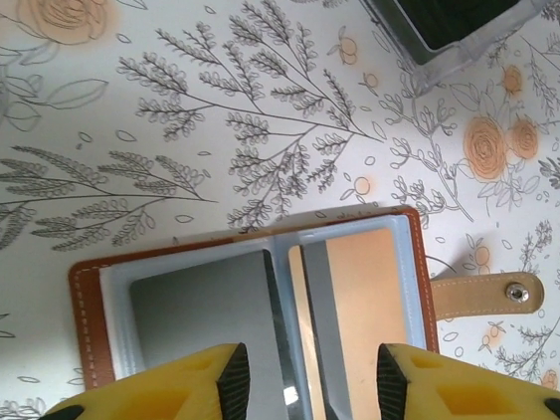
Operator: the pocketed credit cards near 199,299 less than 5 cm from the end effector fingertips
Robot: no
